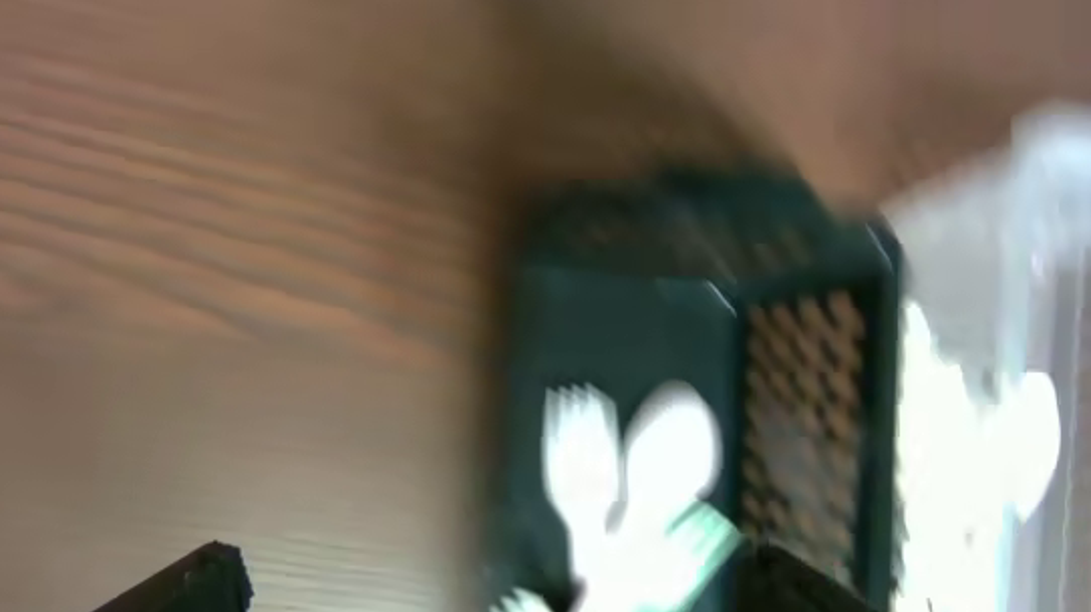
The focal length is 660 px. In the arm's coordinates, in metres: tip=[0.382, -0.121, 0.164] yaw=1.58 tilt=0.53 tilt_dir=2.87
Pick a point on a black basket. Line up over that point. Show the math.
Black basket: at (701, 280)
Going straight down, the gripper lands at: (410, 453)
Offset right in the picture ≈ 0.124 m
Offset up in the picture ≈ 0.076 m
Picture right, in the arm's axes = (cos(yaw), sin(yaw)) = (cos(1.58), sin(1.58)) = (-0.009, 1.000)
Picture up, in the arm's axes = (-sin(yaw), cos(yaw)) = (-1.000, -0.009)
Move = offset right · picture right + offset up · picture up = 0.124 · (-0.009, 1.000) + 0.076 · (-1.000, -0.009) = (-0.077, 0.123) m
Goal = tip + move = (0.382, -0.121) + (-0.077, 0.123) = (0.305, 0.002) m
Distance to move = √((-0.077)² + 0.123²) = 0.145 m
Lined up before moving (within 0.02 m)? 0.145 ≥ 0.02, so no
